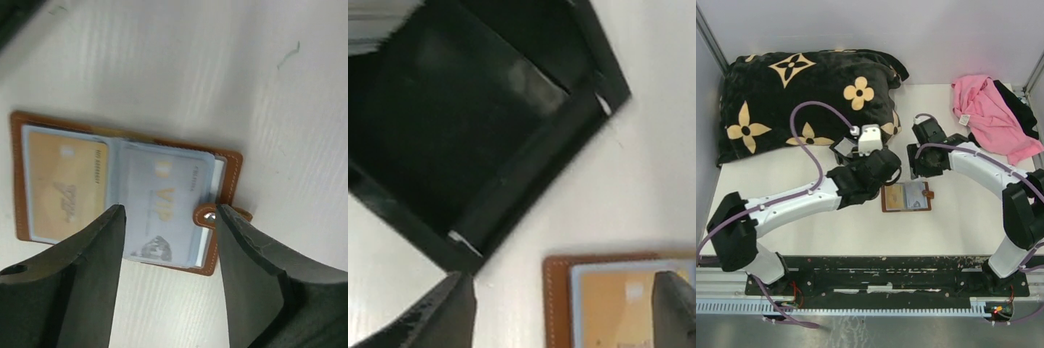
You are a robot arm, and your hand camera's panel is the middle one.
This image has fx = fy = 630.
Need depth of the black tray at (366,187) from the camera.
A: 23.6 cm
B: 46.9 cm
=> A
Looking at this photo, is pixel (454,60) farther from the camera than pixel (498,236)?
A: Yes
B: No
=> A
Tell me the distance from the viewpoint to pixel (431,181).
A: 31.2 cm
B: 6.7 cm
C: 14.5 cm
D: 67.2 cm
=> A
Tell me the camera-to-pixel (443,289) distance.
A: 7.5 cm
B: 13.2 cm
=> B
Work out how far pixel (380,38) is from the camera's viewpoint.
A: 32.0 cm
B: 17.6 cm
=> A
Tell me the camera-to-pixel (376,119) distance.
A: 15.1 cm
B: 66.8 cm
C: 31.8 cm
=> C
